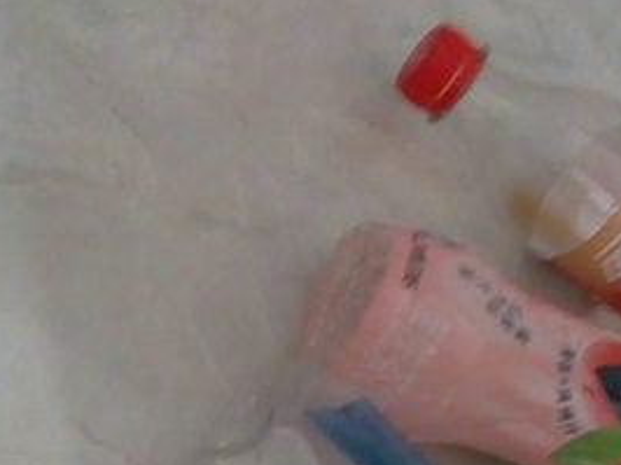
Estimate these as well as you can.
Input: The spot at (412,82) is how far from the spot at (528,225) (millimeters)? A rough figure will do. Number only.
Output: 74
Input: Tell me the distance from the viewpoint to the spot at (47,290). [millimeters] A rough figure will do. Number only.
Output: 275
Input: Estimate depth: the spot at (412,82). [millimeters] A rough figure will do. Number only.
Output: 327
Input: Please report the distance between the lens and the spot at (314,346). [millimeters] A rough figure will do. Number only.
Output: 282
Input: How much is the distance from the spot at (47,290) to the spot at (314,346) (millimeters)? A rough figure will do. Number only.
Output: 83
